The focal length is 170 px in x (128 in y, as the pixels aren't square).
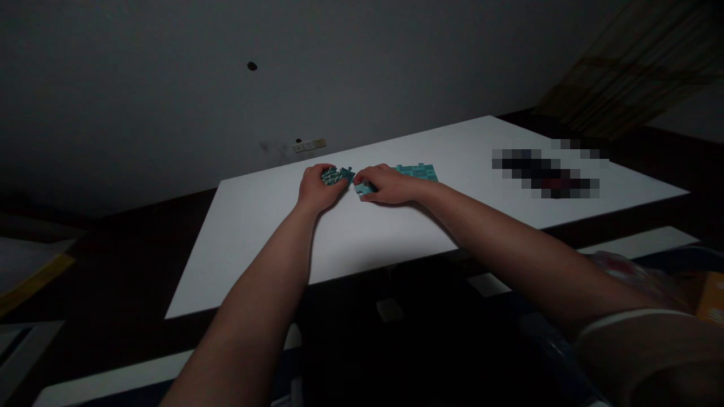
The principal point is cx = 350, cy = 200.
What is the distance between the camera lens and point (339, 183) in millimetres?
384

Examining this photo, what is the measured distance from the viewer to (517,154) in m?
0.375

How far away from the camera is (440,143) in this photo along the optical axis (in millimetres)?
461

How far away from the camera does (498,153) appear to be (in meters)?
0.400

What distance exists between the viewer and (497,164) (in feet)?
1.312

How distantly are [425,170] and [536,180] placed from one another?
21.3 cm

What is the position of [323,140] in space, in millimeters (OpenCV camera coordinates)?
(-198, -587, 1277)

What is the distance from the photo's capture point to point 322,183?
14.26 inches

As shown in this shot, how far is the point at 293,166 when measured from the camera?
54.8 cm

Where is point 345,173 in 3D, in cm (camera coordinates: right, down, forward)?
(-1.1, -8.2, 39.5)

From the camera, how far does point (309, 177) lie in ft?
1.179

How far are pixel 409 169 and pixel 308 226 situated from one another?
0.974 ft

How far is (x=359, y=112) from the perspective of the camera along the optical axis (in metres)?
1.186

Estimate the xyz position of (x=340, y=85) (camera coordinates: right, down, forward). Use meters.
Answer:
(-0.059, -0.936, 1.070)

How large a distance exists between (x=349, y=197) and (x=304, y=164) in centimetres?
23.6
